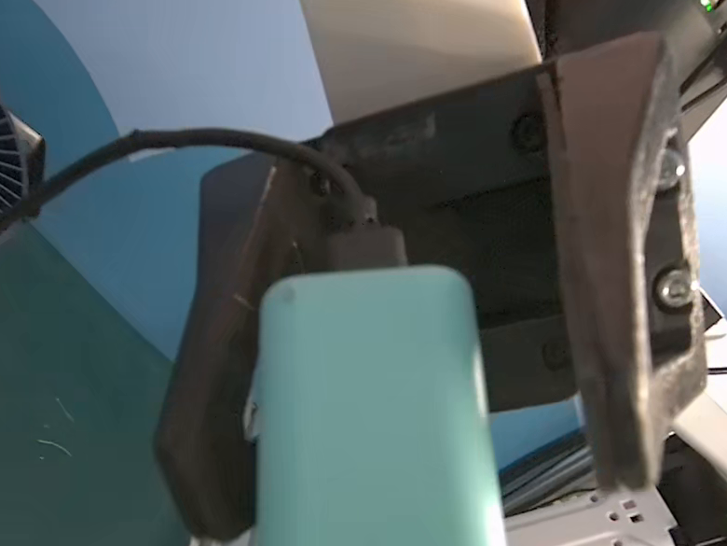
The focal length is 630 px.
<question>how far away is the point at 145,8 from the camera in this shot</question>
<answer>0.502 m or so.</answer>
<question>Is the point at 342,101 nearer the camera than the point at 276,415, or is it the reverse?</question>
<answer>Looks like the point at 276,415.</answer>
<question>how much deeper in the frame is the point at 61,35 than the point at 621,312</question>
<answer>0.422 m farther.</answer>
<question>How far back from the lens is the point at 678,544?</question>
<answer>0.389 m.</answer>
